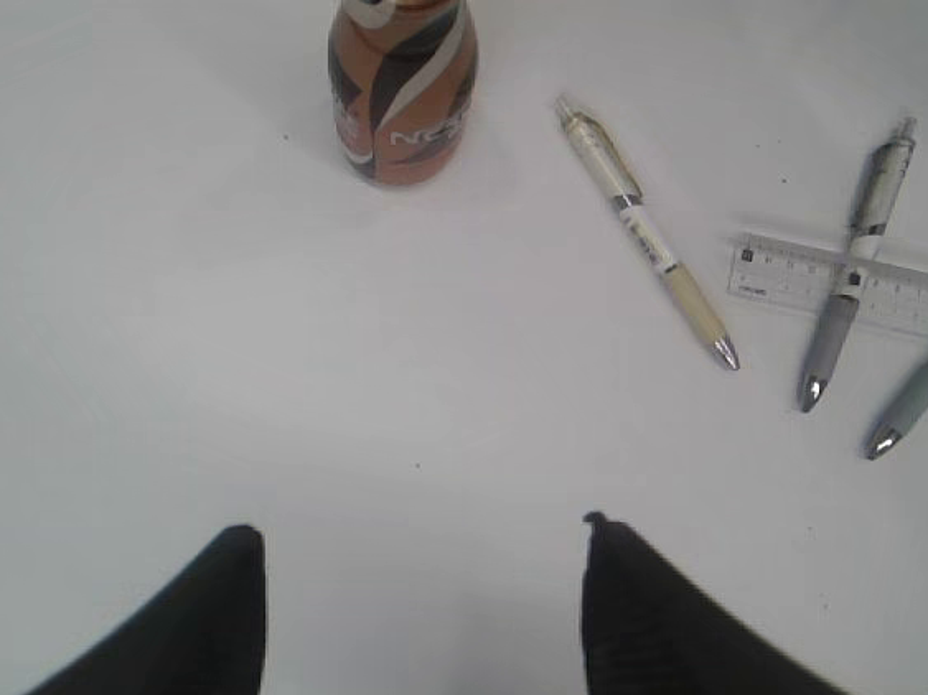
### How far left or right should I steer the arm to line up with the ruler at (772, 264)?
Right: 16.3 centimeters.

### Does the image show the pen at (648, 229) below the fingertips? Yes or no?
No.

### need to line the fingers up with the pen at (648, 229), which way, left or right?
Right.

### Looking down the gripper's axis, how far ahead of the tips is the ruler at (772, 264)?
About 27.0 centimeters.

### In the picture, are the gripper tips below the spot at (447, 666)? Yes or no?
No.

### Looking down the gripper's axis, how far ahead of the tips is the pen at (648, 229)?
About 26.7 centimeters.

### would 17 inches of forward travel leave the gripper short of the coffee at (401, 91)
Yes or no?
No.

